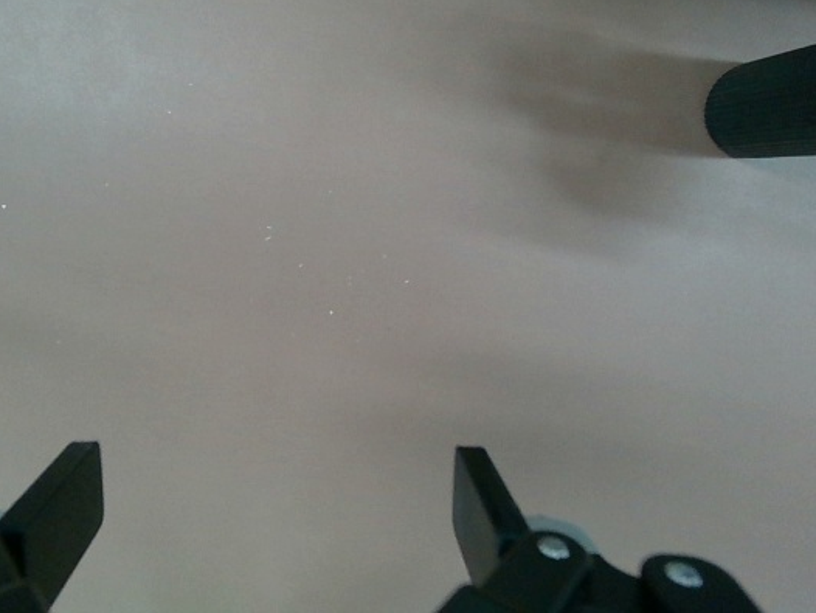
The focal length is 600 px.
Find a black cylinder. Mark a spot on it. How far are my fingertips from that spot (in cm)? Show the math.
Where the fingertips would meet: pixel (284, 461), depth ≈ 16.4 cm
Black cylinder: pixel (762, 104), depth ≈ 52.0 cm
Forward = object depth - fingertip depth = 52.0 - 16.4 = 35.6 cm
Right of the fingertips ≈ 39.5 cm
Down from the fingertips ≈ -18.1 cm
Straight-line distance = √(forward² + right² + down²) = √(35.6² + 39.5² + (-18.1)²) = 56.2 cm
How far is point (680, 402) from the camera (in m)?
0.642
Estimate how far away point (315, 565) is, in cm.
65.2
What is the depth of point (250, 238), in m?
0.608
